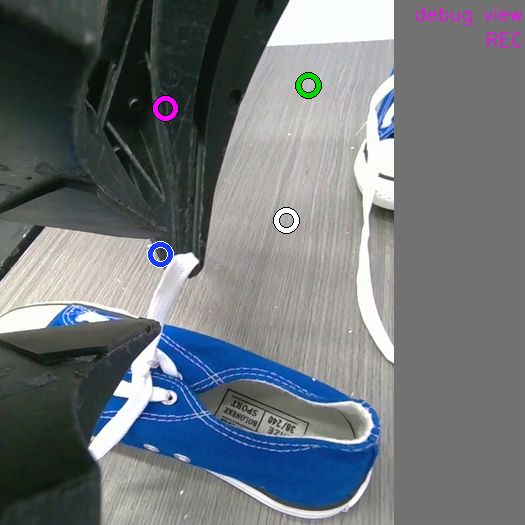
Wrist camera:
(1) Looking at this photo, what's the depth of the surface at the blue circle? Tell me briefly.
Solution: Estimated at 17.4 centimeters.
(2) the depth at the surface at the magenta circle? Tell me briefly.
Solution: 13.9 centimeters from the camera.
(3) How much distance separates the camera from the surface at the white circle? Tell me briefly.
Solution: I'd estimate 32.2 centimeters.
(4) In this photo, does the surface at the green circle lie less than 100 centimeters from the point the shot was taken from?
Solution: Yes
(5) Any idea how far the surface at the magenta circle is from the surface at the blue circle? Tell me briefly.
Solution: Roughly 6.6 centimeters.
